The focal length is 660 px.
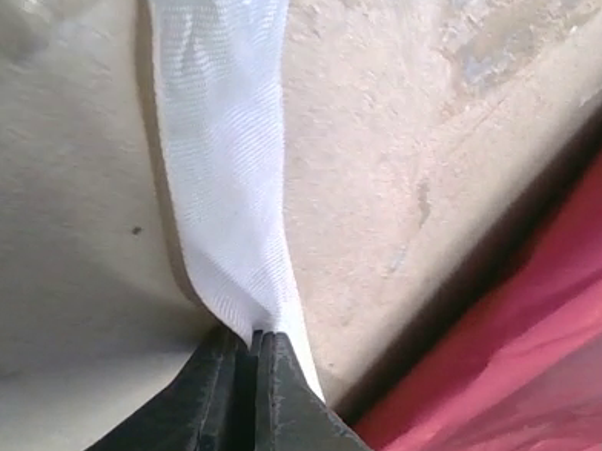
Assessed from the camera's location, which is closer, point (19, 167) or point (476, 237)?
point (19, 167)

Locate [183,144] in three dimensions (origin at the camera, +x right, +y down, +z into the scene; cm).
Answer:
(-1.8, -1.2, 10.2)

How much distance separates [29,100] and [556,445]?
25.6cm

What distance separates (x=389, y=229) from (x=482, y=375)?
0.217ft

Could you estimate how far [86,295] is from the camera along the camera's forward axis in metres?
0.113

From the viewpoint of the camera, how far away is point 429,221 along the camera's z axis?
6.98 inches

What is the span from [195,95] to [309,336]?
0.312ft

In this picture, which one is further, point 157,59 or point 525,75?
point 525,75

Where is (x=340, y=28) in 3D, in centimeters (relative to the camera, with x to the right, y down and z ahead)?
(0.6, -3.2, 10.9)

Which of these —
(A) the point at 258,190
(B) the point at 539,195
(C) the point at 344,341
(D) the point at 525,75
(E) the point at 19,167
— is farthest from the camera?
(B) the point at 539,195

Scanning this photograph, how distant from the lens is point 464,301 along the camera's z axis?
23.6cm

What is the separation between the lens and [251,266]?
12.6cm

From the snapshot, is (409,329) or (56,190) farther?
(409,329)

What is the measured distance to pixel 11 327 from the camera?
106 millimetres

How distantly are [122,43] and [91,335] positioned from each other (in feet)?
0.189

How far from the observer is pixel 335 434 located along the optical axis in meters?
0.085

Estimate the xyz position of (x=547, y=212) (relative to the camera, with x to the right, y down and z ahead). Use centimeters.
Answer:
(8.5, -0.4, 23.0)

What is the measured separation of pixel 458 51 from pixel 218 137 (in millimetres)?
58

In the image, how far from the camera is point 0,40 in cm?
7.6

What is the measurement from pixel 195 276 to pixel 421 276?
0.308 ft

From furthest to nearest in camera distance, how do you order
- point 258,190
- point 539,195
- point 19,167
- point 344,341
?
1. point 539,195
2. point 344,341
3. point 258,190
4. point 19,167

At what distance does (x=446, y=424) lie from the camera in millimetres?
213

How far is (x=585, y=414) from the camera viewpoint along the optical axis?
0.258 m
